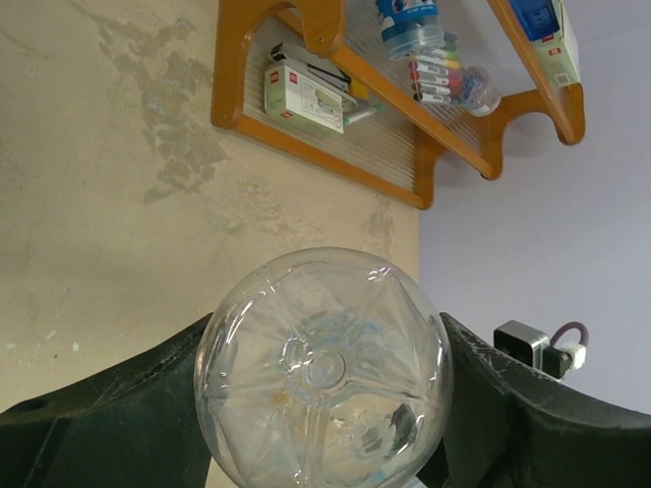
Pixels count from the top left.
pixel <72, 262> distance from lens = 374mm
pixel <282, 312> minus pixel <52, 411> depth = 56mm
pixel <72, 262>–pixel <234, 139> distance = 223mm
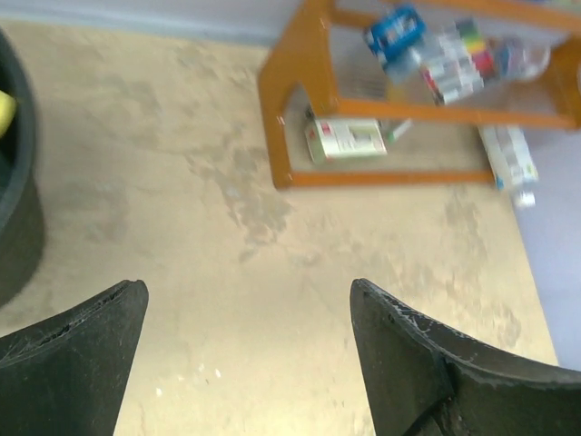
pixel <511, 365> distance from lens = 73mm
pixel <547, 290> minus pixel <316, 215> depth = 183mm
pixel <316, 215>–pixel <556, 246> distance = 486mm
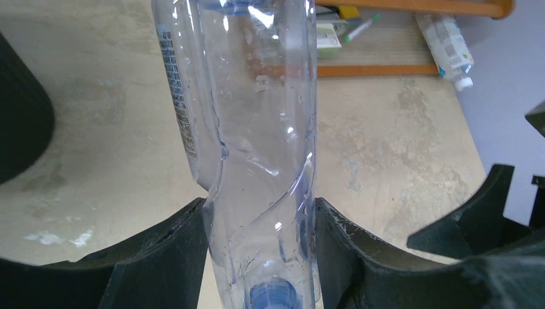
pixel <416, 172> distance from lens = 559mm
pixel <427, 212> minus pixel <17, 40> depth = 144mm
pixel <69, 64>–pixel <396, 42> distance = 644mm
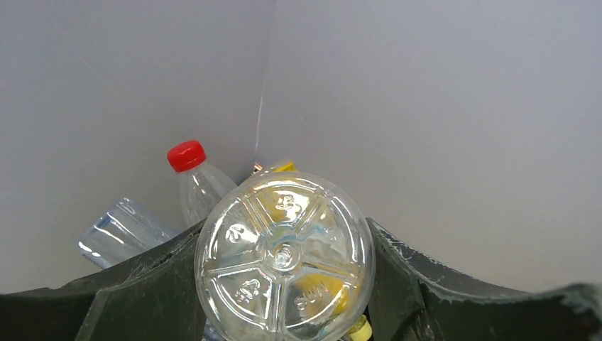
pixel <472, 262> distance from lens = 559mm
pixel <238, 225> minus pixel <155, 324> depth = 40mm
pixel <238, 225>–pixel <72, 153> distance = 300mm
